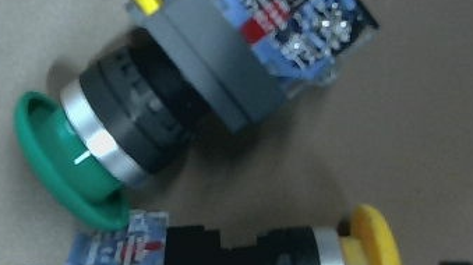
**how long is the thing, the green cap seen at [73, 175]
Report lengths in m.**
0.037 metres

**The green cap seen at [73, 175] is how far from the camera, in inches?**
5.7 inches

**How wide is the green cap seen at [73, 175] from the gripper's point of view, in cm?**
1.3 centimetres

